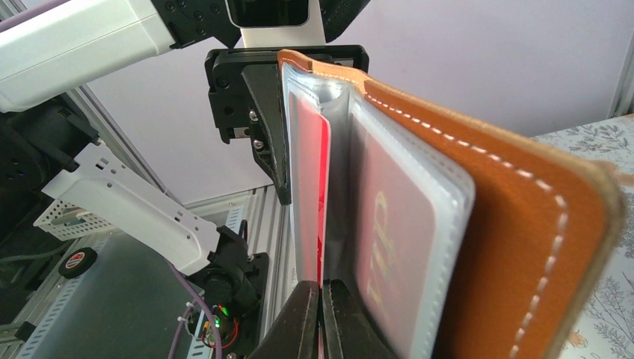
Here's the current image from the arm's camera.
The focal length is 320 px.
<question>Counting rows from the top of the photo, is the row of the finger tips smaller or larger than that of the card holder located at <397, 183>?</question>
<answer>larger</answer>
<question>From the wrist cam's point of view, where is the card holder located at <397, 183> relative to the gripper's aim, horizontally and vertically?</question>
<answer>0.015 meters to the right, 0.043 meters up</answer>
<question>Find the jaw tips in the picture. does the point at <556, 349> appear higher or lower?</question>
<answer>lower</answer>
